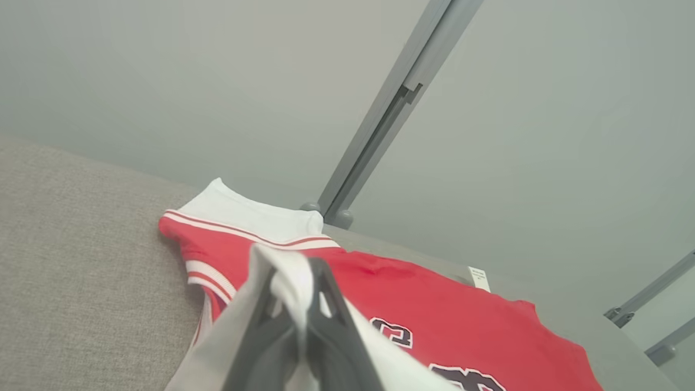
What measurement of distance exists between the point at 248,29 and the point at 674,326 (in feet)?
4.169

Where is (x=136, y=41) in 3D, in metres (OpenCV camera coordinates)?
(-0.277, -0.203, 0.480)

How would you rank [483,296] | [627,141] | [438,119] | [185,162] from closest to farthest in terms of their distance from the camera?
[483,296] → [185,162] → [438,119] → [627,141]

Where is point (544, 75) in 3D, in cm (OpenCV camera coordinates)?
(32.1, -19.6, 66.3)

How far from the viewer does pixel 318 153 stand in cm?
64.5

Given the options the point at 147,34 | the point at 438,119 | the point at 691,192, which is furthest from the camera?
the point at 691,192

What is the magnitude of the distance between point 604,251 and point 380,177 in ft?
2.066

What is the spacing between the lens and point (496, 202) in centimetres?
80.2

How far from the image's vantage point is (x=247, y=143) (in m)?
0.601

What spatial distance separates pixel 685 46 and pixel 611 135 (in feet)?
0.578

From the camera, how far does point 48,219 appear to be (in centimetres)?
22.6

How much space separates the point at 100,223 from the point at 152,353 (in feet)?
0.368

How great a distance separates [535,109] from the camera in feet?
2.280

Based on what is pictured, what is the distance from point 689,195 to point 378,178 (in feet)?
2.414

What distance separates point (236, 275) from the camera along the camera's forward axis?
23.0cm

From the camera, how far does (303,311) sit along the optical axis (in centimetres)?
8.2

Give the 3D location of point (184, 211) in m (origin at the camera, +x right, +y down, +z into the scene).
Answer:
(-0.131, 0.013, 0.292)

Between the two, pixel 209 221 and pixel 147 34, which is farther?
pixel 147 34

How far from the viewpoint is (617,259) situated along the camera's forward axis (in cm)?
99.2

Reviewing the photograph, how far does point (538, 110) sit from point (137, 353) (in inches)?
28.09

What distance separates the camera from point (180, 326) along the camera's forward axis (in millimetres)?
207

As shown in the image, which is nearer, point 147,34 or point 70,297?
point 70,297

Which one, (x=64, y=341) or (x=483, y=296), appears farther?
(x=483, y=296)
